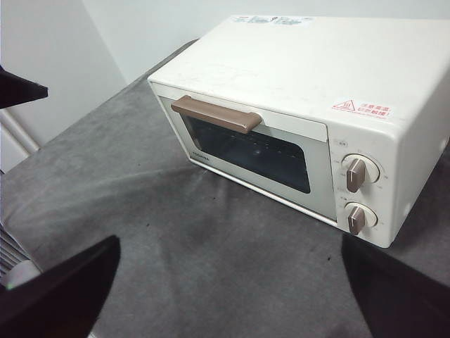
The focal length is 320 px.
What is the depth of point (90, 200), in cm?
63.0
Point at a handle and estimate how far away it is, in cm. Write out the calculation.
Position in the image: (230, 119)
Endpoints: (213, 123), (218, 105)
Apparent size = sqrt((218 - 213)**2 + (123 - 105)**2) = 19 px
Real size ~ 2.4 cm
Distance from the camera = focal length * real size / apparent size = 320 * 2.4 / 19 = 40.4 cm
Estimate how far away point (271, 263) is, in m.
0.435
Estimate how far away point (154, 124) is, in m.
0.765
